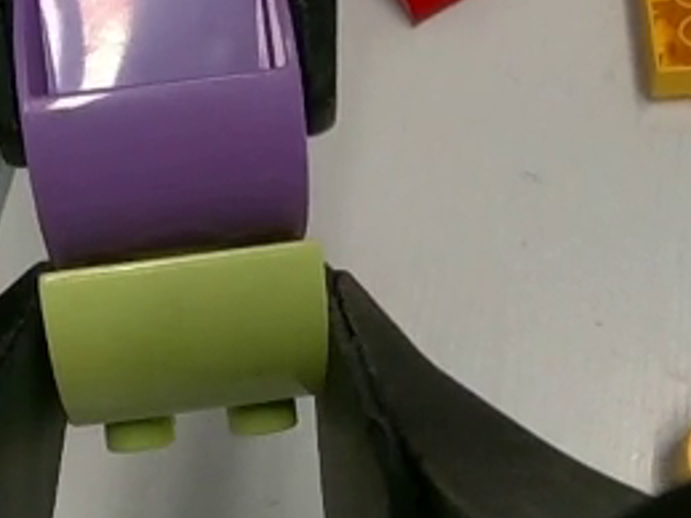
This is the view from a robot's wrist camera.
What is the distance between the camera and the spot at pixel (254,415)? Tell me briefly.
Answer:
13.0 cm or so.
whether the spot at pixel (449,116) is farther from the viewer than the spot at pixel (436,391)
True or false?
Answer:
true
What depth does the camera see the spot at pixel (236,204) at? Tell me briefly.
Answer:
Around 12.8 cm.
Can you tell how far the spot at pixel (492,225) is from the camera? Tell me briefly.
Answer:
37.7 cm or so.
How far is the spot at pixel (494,246) from me, looking through this camera? Tell me briefly.
Answer:
The camera is 37.4 cm from the spot at pixel (494,246).
What's the range from the camera to the spot at pixel (478,81)? Tell me briefly.
Answer:
39.8 cm.
